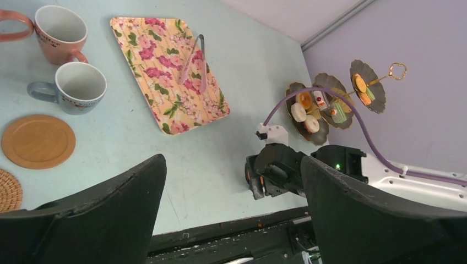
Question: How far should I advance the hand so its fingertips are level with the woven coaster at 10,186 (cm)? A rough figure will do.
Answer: 7 centimetres

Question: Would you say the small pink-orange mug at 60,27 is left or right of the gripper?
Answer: left

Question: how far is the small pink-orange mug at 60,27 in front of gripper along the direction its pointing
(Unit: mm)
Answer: 309 millimetres

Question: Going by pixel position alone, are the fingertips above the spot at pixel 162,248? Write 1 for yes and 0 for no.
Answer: 1

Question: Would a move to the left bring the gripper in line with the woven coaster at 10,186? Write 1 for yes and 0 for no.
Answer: 1

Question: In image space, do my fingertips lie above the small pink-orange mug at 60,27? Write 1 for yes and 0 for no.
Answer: 0

